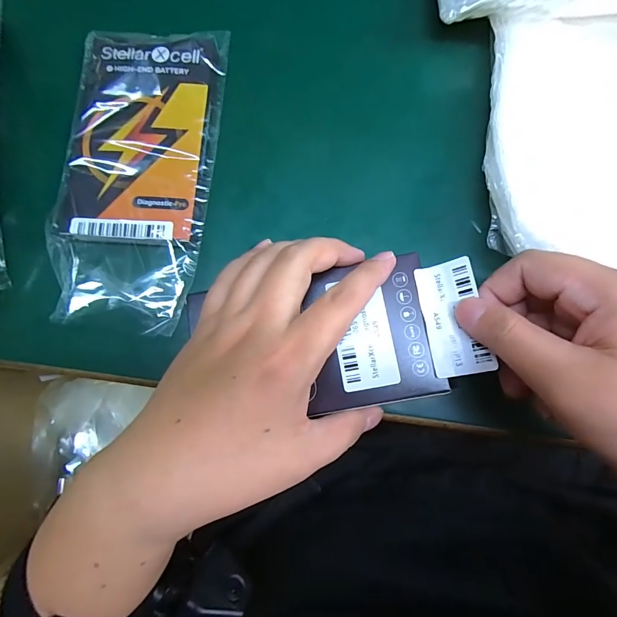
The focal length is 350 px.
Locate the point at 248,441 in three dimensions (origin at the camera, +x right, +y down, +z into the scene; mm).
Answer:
(-24, 53, 141)

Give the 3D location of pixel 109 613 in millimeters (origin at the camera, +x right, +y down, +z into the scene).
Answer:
(-82, 125, 145)

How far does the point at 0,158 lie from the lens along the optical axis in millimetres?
234

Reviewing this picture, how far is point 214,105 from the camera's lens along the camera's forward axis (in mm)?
222

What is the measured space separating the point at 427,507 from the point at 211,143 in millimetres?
302

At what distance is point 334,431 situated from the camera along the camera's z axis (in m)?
0.173

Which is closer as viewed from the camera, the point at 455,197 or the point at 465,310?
the point at 465,310

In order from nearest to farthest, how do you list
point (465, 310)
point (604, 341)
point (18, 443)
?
point (604, 341), point (465, 310), point (18, 443)

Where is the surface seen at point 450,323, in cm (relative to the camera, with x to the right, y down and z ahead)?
(7.5, 0.8, 18.8)

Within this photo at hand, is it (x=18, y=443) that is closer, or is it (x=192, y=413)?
(x=192, y=413)

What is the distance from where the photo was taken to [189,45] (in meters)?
0.226

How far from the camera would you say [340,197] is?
8.79 inches

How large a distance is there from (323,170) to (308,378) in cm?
14.1

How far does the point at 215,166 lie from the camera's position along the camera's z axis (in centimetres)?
21.7

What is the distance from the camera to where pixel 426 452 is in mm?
298

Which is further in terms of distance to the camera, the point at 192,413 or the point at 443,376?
the point at 443,376

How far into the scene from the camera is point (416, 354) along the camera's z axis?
7.41 inches

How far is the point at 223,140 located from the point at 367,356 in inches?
6.27

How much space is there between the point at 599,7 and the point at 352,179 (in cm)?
17.3

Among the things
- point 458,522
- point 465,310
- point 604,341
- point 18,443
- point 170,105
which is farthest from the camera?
point 18,443

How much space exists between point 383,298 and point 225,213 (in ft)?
0.352

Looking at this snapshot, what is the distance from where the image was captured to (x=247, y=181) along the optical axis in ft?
0.725

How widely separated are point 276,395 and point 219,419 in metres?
0.024
